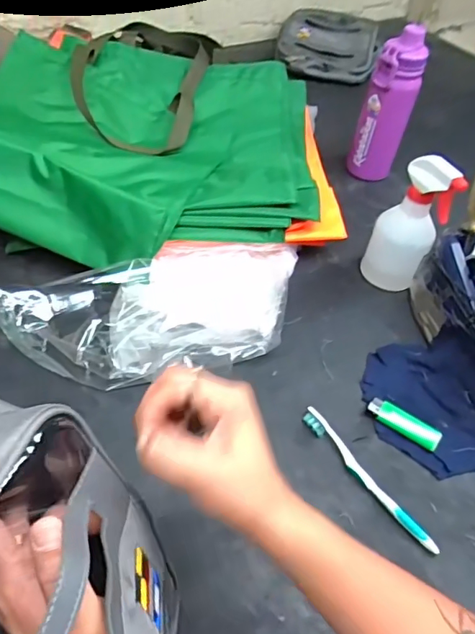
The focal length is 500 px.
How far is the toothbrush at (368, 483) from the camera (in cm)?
50.4
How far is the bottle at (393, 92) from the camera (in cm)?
80.2
